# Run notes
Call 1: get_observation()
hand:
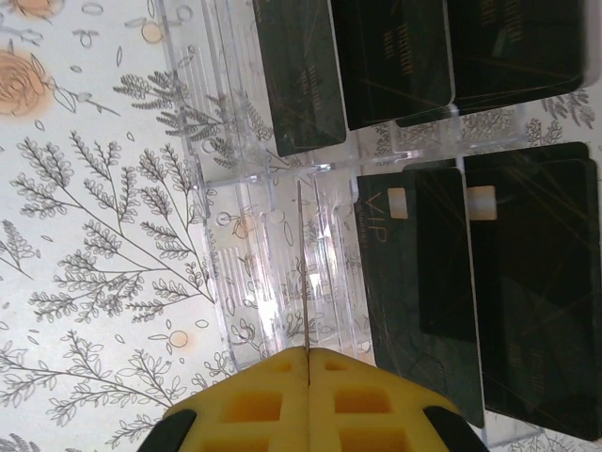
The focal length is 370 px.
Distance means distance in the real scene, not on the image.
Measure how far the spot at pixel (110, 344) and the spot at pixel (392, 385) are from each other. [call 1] The estimated distance from the spot at pixel (392, 385) to the spot at pixel (110, 344) is 158 mm.
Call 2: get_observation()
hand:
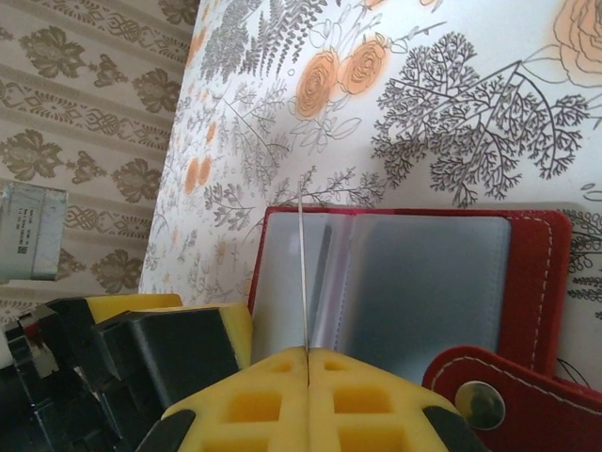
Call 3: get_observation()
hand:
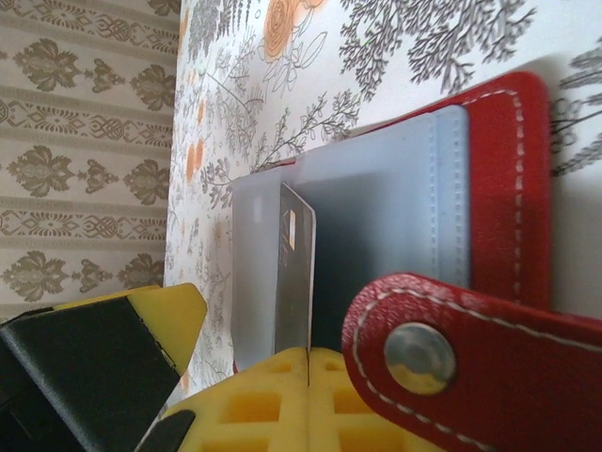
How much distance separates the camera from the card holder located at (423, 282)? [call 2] The distance between the lens and the card holder located at (423, 282) is 119 mm.
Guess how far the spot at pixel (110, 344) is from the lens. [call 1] Seen from the camera, the spot at pixel (110, 344) lies at a depth of 179 mm.
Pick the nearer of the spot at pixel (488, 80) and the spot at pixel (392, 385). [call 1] Between the spot at pixel (488, 80) and the spot at pixel (392, 385), the lens is nearest to the spot at pixel (392, 385).
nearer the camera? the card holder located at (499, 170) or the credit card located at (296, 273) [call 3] Between the card holder located at (499, 170) and the credit card located at (296, 273), the one more in the foreground is the card holder.
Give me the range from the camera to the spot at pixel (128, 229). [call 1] Along the camera's viewing axis, the spot at pixel (128, 229) is 175 mm out.
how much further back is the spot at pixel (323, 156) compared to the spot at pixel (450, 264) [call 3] Behind the spot at pixel (450, 264), at a greater camera distance, sits the spot at pixel (323, 156), by 41 mm.
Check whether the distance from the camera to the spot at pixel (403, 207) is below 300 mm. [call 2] yes
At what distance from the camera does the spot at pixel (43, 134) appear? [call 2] Along the camera's viewing axis, the spot at pixel (43, 134) is 489 mm out.
